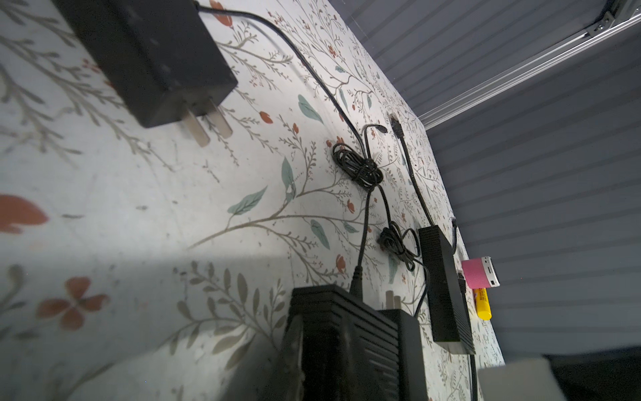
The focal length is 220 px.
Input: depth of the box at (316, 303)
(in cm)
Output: 10.0cm
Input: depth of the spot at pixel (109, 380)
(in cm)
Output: 6.1cm
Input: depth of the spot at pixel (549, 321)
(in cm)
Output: 56.7cm
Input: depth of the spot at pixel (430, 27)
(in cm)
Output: 44.9cm
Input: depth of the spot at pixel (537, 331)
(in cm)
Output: 57.9cm
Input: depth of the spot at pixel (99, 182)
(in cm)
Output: 7.2cm
